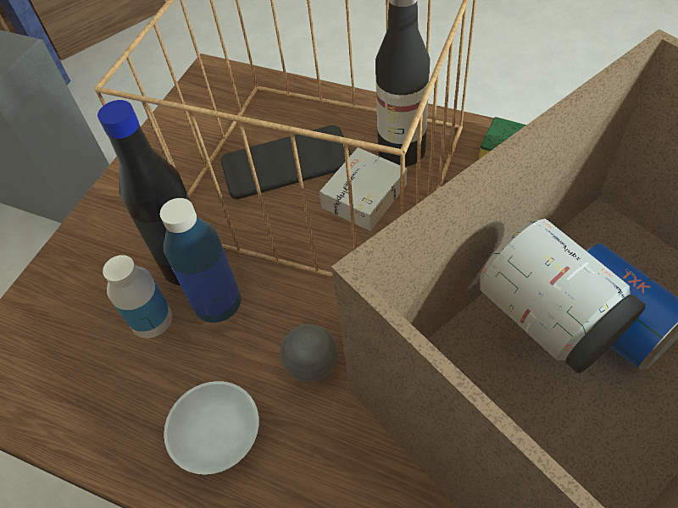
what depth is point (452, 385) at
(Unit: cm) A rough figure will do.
~39 centimetres.

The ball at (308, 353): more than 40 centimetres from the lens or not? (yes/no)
Yes.

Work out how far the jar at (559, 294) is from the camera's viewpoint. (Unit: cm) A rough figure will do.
~50 centimetres.

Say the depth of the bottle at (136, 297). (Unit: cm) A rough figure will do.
~62 centimetres.

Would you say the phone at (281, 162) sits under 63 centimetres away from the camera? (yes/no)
No.

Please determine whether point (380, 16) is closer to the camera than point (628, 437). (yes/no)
No.

